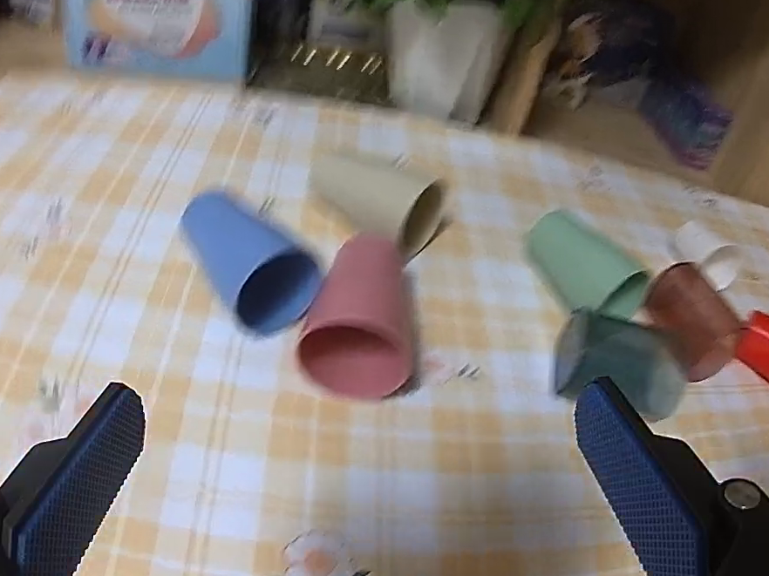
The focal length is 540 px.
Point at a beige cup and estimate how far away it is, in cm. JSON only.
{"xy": [386, 199], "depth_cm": 42.2}
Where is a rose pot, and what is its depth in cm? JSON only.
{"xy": [445, 61], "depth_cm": 61.1}
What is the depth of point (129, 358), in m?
0.33
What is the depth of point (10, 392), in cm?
28.9
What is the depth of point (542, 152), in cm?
64.9
